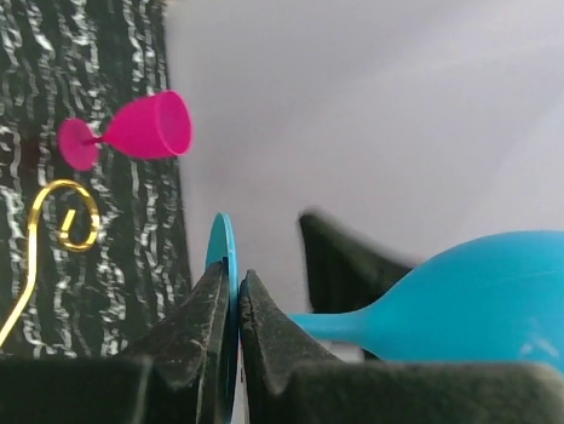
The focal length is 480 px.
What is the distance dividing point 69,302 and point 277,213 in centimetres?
41.1

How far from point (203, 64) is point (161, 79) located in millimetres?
101

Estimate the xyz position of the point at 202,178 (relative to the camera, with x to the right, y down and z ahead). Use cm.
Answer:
(-15.9, -6.6, 93.9)

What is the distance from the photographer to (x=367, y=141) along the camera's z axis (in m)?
0.835

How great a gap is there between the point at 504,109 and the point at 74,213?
0.663 metres

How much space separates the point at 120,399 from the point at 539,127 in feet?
2.716

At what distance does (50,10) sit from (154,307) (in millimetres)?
480

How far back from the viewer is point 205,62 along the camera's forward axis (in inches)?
37.08

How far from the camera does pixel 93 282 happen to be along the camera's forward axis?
656 millimetres

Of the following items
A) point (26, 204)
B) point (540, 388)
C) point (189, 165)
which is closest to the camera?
point (540, 388)

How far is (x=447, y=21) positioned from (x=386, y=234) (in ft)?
1.186

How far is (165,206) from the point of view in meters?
0.852

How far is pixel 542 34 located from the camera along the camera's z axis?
74.3cm

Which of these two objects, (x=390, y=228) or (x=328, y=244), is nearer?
(x=328, y=244)

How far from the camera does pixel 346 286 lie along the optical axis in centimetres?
37.0

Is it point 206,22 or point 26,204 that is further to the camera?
point 206,22

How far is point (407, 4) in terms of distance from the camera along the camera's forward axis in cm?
81.8

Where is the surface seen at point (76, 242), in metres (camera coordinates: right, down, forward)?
(-0.284, 0.043, 0.634)

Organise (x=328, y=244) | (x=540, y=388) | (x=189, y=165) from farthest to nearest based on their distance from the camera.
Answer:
(x=189, y=165) > (x=328, y=244) > (x=540, y=388)

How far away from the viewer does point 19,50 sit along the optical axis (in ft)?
1.881

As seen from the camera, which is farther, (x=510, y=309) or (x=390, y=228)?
(x=390, y=228)

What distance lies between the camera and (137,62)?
0.816 meters

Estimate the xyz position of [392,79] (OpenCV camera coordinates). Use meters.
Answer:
(0.186, -0.225, 0.823)
